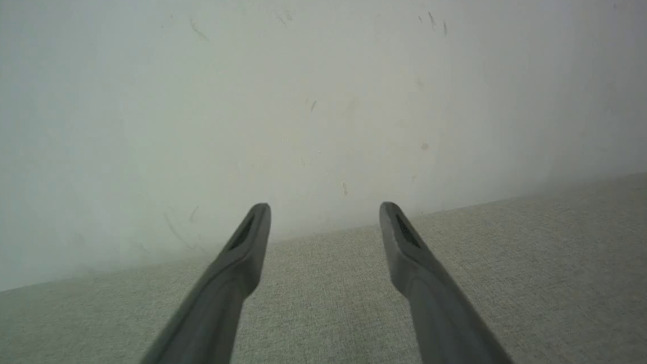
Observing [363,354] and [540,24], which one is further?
[540,24]

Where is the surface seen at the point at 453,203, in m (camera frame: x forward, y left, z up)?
(0.451, -0.214, -0.035)

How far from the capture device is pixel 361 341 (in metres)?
0.178

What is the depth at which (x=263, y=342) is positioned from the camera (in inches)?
7.64

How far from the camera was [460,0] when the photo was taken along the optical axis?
319 millimetres

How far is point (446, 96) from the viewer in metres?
0.369

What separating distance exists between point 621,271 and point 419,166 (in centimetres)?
25.7

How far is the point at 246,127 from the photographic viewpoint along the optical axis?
348mm

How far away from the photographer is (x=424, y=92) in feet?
1.187

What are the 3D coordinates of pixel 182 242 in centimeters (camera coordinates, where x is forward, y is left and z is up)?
(40.8, 20.3, -8.7)

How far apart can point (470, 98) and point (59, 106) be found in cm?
51.0

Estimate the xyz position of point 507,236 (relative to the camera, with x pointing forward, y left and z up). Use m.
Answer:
(0.242, -0.165, -0.049)

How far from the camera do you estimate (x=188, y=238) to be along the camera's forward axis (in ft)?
1.331

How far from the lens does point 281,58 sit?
319 mm

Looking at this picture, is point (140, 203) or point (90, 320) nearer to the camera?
point (90, 320)

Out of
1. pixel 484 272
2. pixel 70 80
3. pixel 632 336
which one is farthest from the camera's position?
pixel 70 80

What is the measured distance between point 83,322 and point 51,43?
28.3cm

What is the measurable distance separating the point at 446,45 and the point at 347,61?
0.132 metres

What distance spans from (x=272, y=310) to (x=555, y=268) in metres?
0.215

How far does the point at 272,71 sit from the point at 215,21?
0.254ft

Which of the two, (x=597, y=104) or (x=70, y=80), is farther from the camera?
(x=597, y=104)

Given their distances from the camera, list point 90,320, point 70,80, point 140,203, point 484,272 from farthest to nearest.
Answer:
point 140,203, point 70,80, point 90,320, point 484,272

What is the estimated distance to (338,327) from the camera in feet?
0.628
